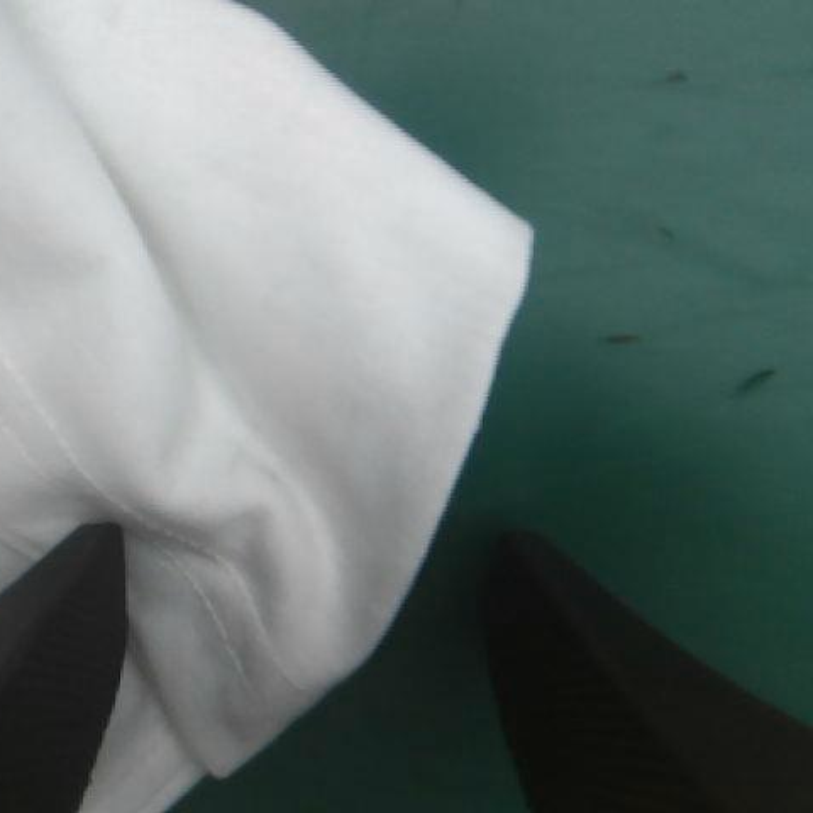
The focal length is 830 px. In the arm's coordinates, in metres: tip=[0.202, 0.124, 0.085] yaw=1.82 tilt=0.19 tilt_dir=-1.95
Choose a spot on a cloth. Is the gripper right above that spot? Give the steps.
Cloth: at (102, 261)
Where the gripper would land: (306, 586)
Error right in the image ≈ -0.028 m
Error up in the image ≈ 0.046 m
Image right, in the arm's axes = (cos(yaw), sin(yaw)) = (cos(1.82), sin(1.82)) = (-0.247, 0.969)
Image up, in the arm's axes = (-sin(yaw), cos(yaw)) = (-0.969, -0.247)
Move = error right × image right + error up × image up = -0.028 × (-0.247, 0.969) + 0.046 × (-0.969, -0.247) = (-0.038, -0.038) m
Goal = tip + move = (0.202, 0.124) + (-0.038, -0.038) = (0.164, 0.086) m
Length of the move = √((-0.038)² + (-0.038)²) = 0.054 m
Lined up (within 0.02 m)? 0.054 ≥ 0.02, so no
